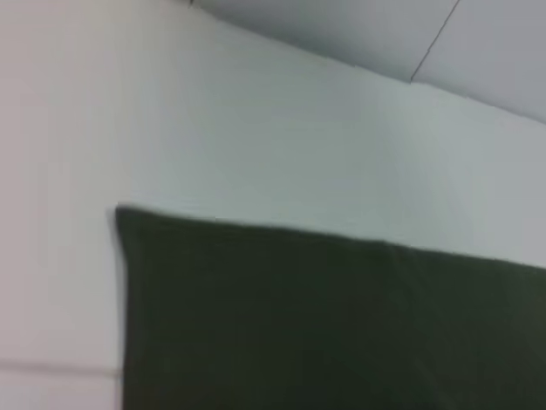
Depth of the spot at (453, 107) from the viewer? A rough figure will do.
836 millimeters

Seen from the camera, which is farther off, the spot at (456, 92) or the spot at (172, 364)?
the spot at (456, 92)

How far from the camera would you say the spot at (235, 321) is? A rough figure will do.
351 millimeters

